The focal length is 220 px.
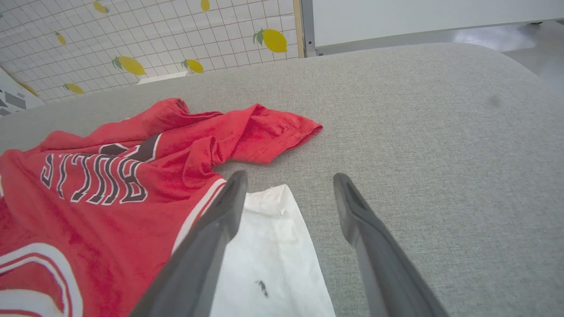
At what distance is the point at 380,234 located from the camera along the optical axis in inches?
2.89

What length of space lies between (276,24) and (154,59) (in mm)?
505

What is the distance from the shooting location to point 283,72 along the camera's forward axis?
0.34 meters

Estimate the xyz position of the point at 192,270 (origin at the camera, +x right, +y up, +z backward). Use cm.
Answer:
(-2.5, -3.2, -6.1)

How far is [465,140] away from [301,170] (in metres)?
0.16

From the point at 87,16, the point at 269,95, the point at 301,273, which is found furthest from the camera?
the point at 87,16

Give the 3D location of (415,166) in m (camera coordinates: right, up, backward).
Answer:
(0.117, -0.008, -0.191)

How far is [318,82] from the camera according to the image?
301mm

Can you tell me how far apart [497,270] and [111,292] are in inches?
10.59

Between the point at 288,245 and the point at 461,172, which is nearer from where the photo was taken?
the point at 288,245

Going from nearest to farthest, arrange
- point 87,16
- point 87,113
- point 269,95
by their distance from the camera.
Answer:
point 269,95 < point 87,113 < point 87,16

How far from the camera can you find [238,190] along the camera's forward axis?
0.09 metres

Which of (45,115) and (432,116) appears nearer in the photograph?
(432,116)

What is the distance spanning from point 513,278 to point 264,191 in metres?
0.18

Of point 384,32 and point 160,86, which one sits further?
point 384,32

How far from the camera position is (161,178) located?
196mm

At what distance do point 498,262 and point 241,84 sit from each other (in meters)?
0.34

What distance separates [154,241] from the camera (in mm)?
174

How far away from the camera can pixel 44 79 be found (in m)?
0.91

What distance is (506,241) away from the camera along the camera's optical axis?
0.483 feet

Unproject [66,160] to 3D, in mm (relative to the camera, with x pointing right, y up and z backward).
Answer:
(-228, -3, -220)

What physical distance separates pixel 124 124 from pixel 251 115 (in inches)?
6.04

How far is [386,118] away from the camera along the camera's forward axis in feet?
0.77
